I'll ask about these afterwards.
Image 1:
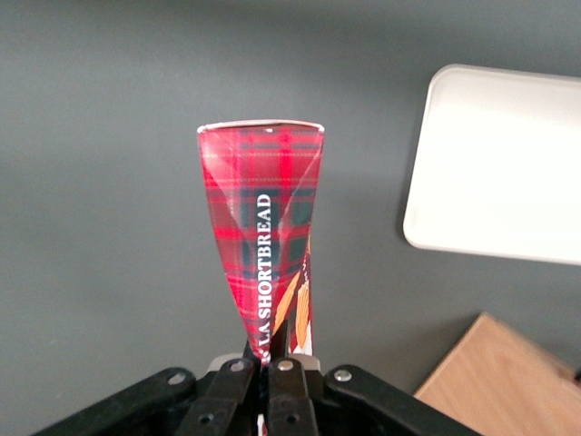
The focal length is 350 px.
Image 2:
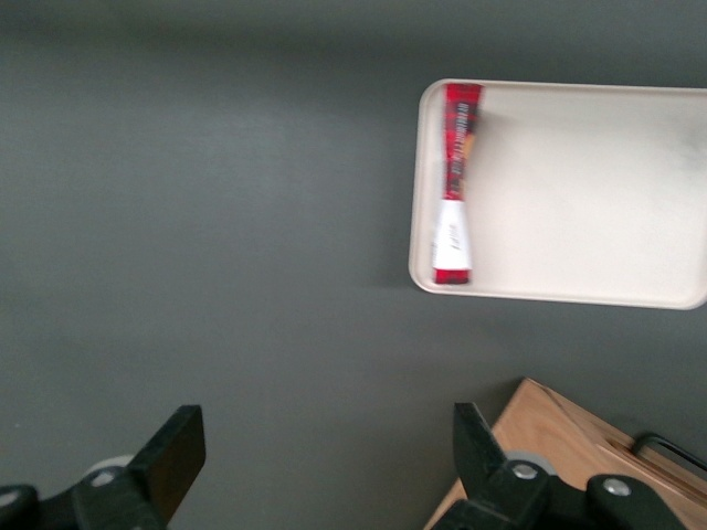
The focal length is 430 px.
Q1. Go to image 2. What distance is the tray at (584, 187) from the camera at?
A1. 21.1 in.

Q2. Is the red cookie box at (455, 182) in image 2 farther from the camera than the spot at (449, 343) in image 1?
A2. No.

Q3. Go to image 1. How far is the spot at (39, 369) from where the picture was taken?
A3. 24.8 in.

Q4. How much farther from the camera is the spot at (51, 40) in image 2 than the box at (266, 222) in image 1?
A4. 17.3 in.

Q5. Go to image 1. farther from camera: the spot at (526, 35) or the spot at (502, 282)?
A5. The spot at (502, 282).

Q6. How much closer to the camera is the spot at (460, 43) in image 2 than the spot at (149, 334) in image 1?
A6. 3.4 in.

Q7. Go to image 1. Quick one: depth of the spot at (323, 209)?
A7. 21.7 in.

